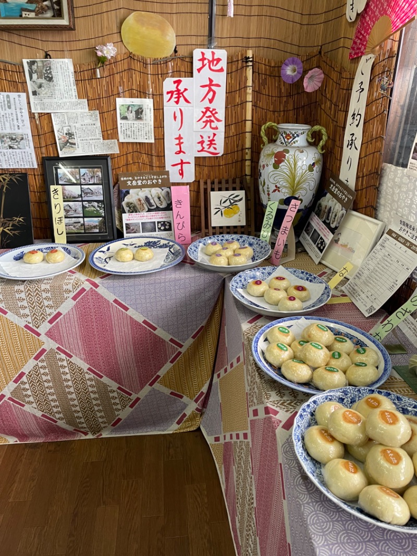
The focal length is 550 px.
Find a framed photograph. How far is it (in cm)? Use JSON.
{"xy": [83, 196], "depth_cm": 214.1}
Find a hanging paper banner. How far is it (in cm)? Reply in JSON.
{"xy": [356, 121], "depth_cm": 184.8}
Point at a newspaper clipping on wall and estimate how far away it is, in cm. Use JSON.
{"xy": [81, 134], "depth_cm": 211.5}
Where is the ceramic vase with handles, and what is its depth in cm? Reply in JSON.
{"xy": [291, 169], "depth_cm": 197.6}
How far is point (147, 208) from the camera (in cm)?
217.3
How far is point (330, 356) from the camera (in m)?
1.430
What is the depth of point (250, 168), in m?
2.231
